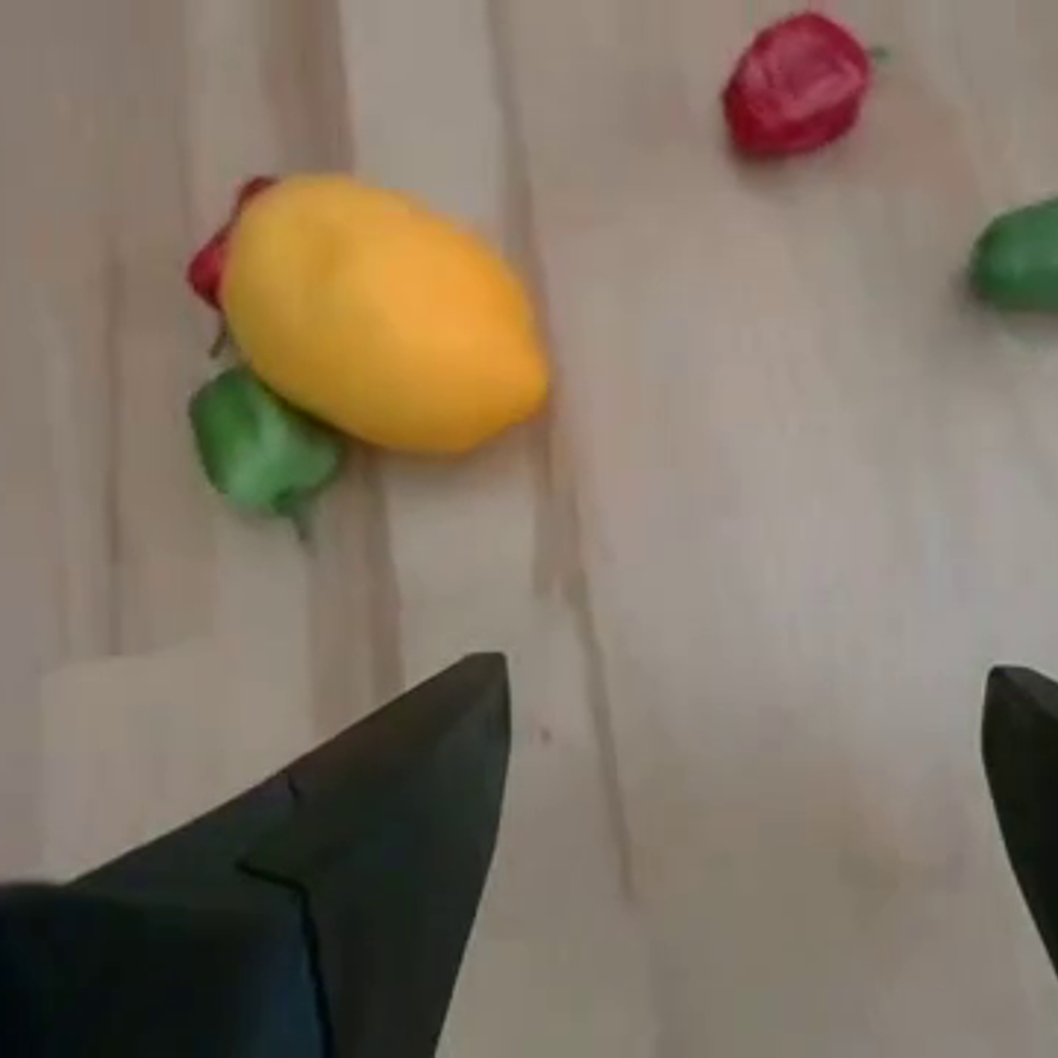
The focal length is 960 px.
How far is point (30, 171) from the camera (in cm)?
27.1
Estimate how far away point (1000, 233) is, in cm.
22.6
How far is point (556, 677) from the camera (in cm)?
23.0
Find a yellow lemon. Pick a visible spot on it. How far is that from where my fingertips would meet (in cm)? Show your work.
Where the fingertips would meet: at (761, 700), depth ≈ 10.9 cm
Yellow lemon: at (374, 304), depth ≈ 19.6 cm
Ahead = object depth - fingertip depth = 19.6 - 10.9 = 8.7 cm
Right of the fingertips ≈ -7.1 cm
Down from the fingertips ≈ -6.6 cm
Distance = √(ahead² + right² + down²) = √(8.7² + (-7.1)² + (-6.6)²) = 13.0 cm
